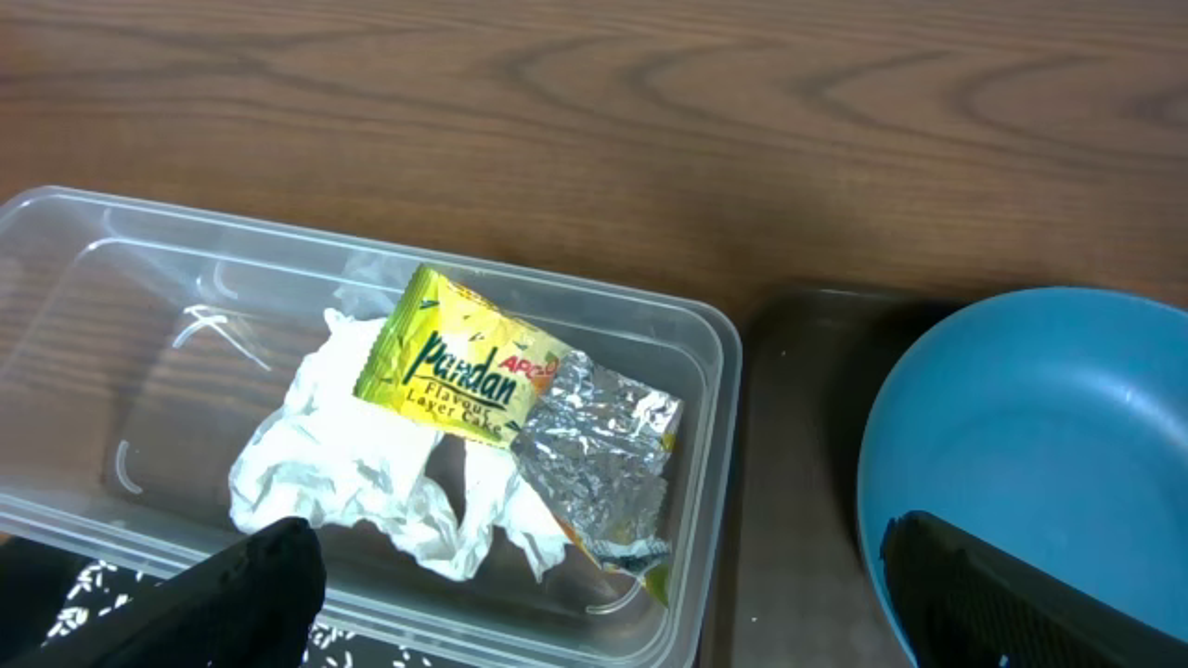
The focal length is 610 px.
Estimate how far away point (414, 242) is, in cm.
35.5
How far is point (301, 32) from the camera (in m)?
0.433
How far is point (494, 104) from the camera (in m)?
0.394
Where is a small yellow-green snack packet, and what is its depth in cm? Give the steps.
Pixel: (459, 370)
Endpoints: (383, 326), (527, 407)
Size in the image = sqrt((527 - 383)**2 + (407 - 326)**2) = 165 px
Physical size ~ 6.4 cm
Depth = focal length * physical size / size in the image = 610 * 6.4 / 165 = 23.7 cm
